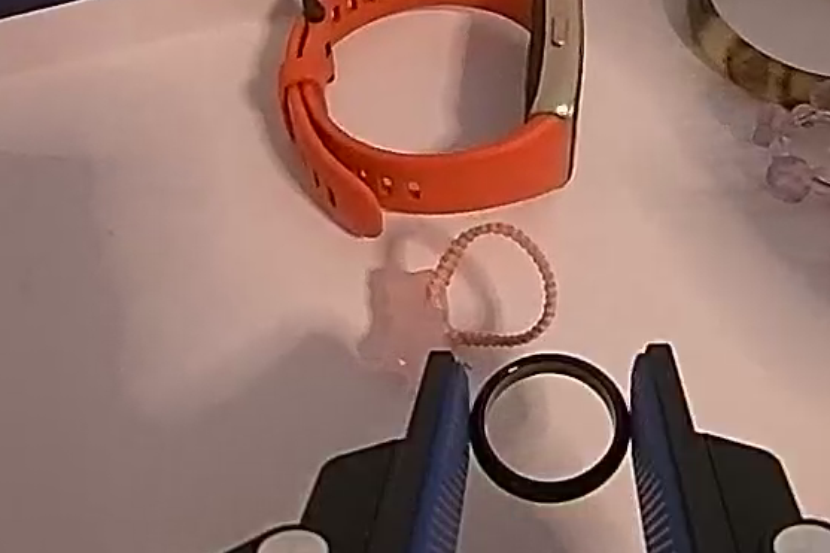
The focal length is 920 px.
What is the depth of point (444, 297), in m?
0.16
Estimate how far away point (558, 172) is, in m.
0.18
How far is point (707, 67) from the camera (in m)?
0.21
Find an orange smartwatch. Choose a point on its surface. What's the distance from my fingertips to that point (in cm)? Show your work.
Where the fingertips would meet: at (542, 383), depth ~ 13.1 cm
Orange smartwatch: at (365, 184), depth ~ 16.1 cm
Forward = object depth - fingertip depth = 16.1 - 13.1 = 3.0 cm
Right of the fingertips ~ -3.1 cm
Down from the fingertips ~ -2.8 cm
Total distance = sqrt(forward**2 + right**2 + down**2) = sqrt(3.0**2 + (-3.1)**2 + (-2.8)**2) = 5.1 cm
